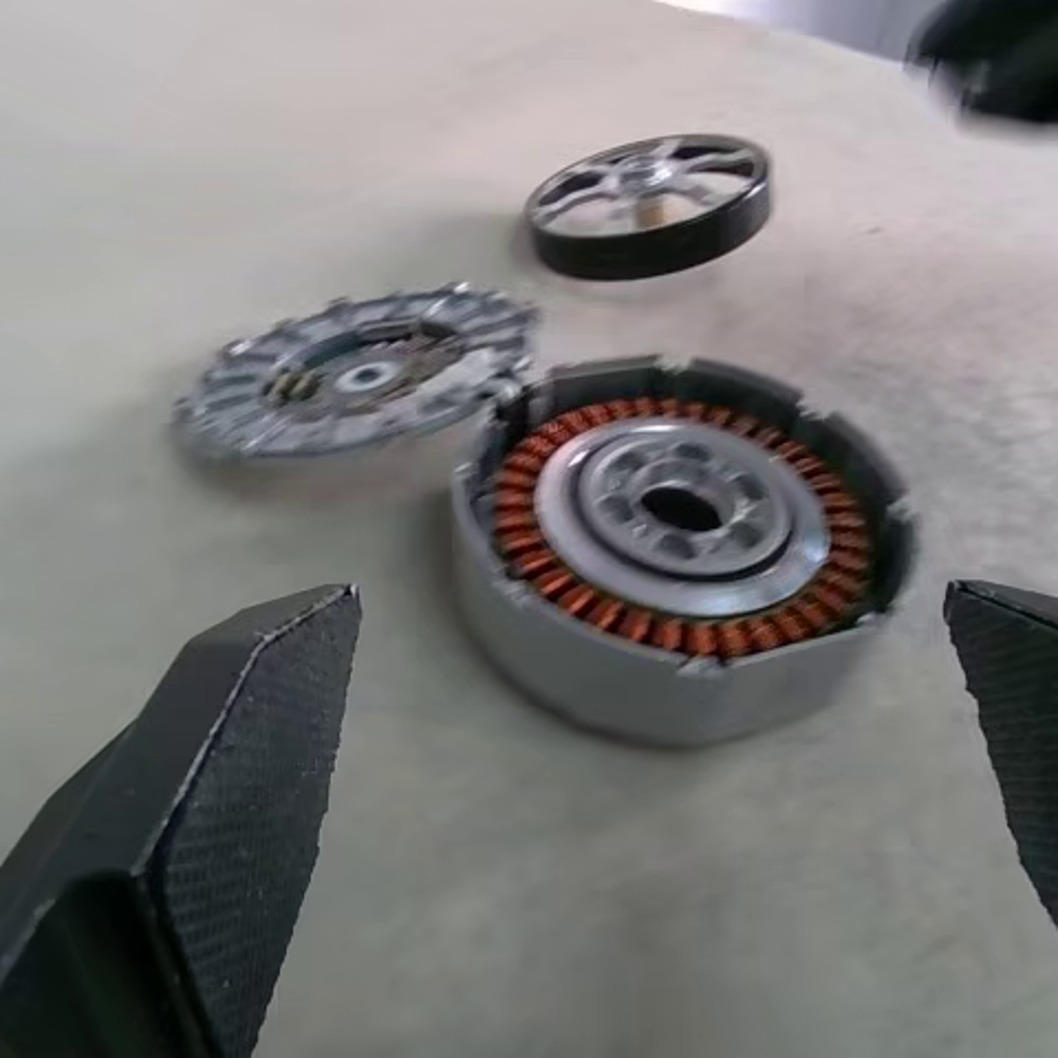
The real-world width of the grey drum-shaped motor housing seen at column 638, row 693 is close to 7.4cm.
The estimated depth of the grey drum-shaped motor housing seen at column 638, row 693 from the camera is 12.5cm.
